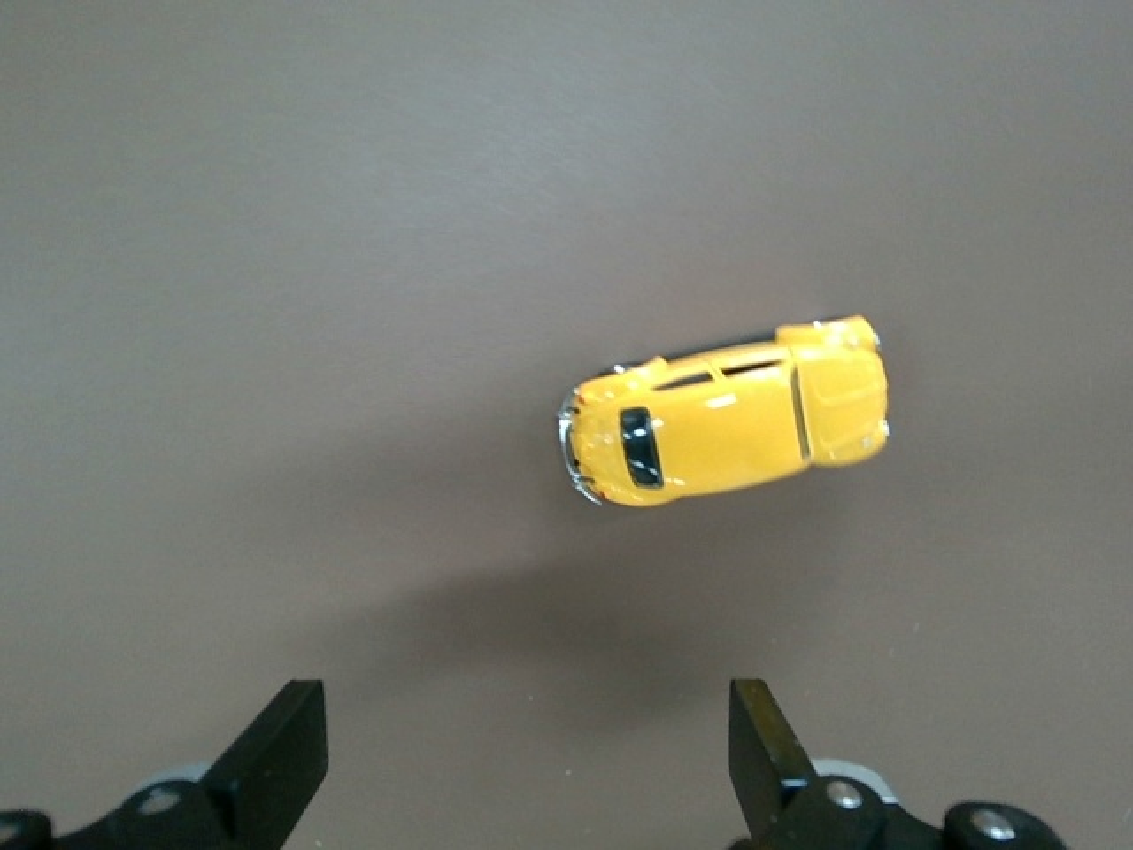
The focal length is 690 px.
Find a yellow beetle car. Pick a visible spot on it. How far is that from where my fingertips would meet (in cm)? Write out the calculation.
Where the fingertips would meet: pixel (528, 692), depth ≈ 16.4 cm
Yellow beetle car: pixel (785, 402), depth ≈ 20.9 cm
Forward = object depth − fingertip depth = 20.9 − 16.4 = 4.5 cm
Right of the fingertips ≈ 7.5 cm
Down from the fingertips ≈ -7.1 cm
Total distance = √(forward² + right² + down²) = √(4.5² + 7.5² + (-7.1)²) = 11.3 cm
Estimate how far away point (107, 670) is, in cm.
25.0
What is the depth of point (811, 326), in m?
0.230
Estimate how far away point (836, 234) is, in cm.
23.1
